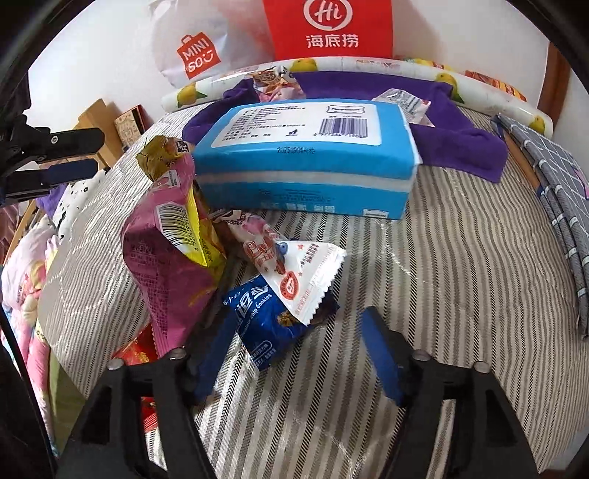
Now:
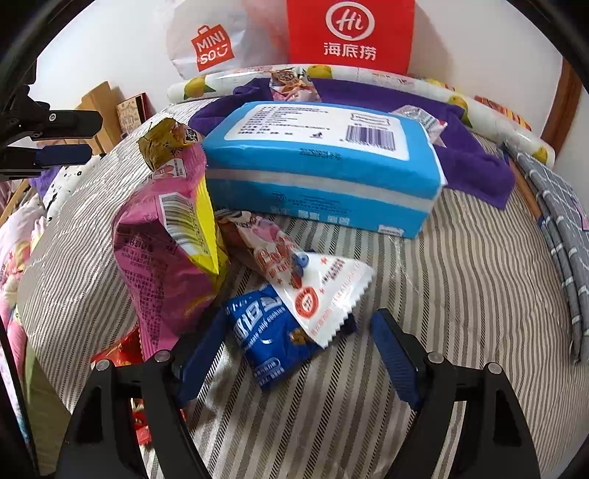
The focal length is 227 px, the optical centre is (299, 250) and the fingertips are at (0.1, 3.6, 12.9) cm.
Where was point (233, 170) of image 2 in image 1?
[222, 174]
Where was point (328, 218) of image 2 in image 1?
[315, 208]
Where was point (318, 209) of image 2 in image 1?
[304, 201]
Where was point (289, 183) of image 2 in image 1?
[272, 180]
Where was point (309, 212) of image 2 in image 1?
[296, 204]
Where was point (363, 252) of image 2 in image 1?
[349, 237]
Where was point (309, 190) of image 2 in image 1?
[291, 184]
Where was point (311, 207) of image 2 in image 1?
[297, 199]
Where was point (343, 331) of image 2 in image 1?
[328, 310]
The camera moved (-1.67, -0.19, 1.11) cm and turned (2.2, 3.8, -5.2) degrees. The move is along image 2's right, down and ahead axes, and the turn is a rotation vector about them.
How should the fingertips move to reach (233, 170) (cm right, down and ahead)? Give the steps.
Match in image 1: (222, 174)
Lens distortion: small
Corrected for the turn = (222, 174) rotated by (-2.2, -3.8, 5.2) degrees = (213, 174)
Disparity in x = 213 - 233 = -20 px
Pixels from centre = 213 - 299 = -86 px
Depth = (focal length · move right - pixels from centre · move ahead) / disparity = (227 · (-1.67) - (-86) · 1.11) / (-20) = (-379.09 - (-95.46)) / (-20) = -283.63 / (-20) = 14.2 cm
Right of the camera ≈ -4.5 cm
Down from the camera ≈ -5.4 cm
Offset = (right, down, depth) - fingertips = (-4.5, -5.4, 14.2) - (0.1, 3.6, 12.9) = (-4.6, -9.0, 1.3) cm
Between the fingers? no
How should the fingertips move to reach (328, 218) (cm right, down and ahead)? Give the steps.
Match in image 1: (315, 208)
Lens distortion: small
Corrected for the turn = (315, 208) rotated by (-2.2, -3.8, 5.2) degrees = (303, 218)
Disparity in x = 303 - 328 = -25 px
Pixels from centre = 303 - 299 = 4 px
Depth = (focal length · move right - pixels from centre · move ahead) / disparity = (227 · (-1.67) - 4 · 1.11) / (-25) = (-379.09 - 4.44) / (-25) = -383.53 / (-25) = 15.3 cm
Right of the camera = (x - centre x) · depth / focal length = (328 - 299) · 15.3 / 227 = 2.0 cm
Down from the camera = (y - centre y) · depth / focal length = (218 - 250) · 15.3 / 227 = -2.2 cm
Offset = (right, down, depth) - fingertips = (2.0, -2.2, 15.3) - (0.1, 3.6, 12.9) = (1.9, -5.8, 2.4) cm
Between the fingers? no
